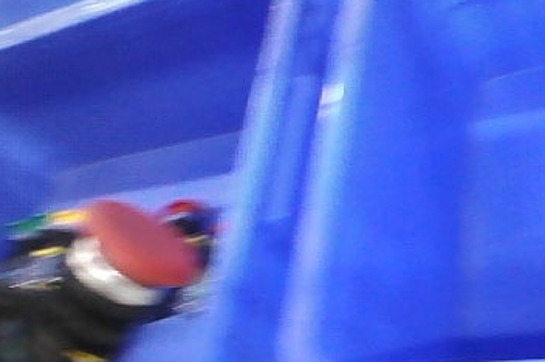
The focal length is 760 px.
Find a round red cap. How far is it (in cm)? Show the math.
Position in the image: (149, 251)
Edges: (86, 218), (195, 276)
Size in the image = √((195 − 86)² + (276 − 218)²) = 123 px
Real size ≈ 3.6 cm
Depth = focal length × real size ÷ size in the image = 760 × 3.6 ÷ 123 = 22.2 cm
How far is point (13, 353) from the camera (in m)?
0.25
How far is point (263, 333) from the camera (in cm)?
40.1
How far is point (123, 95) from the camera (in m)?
0.67
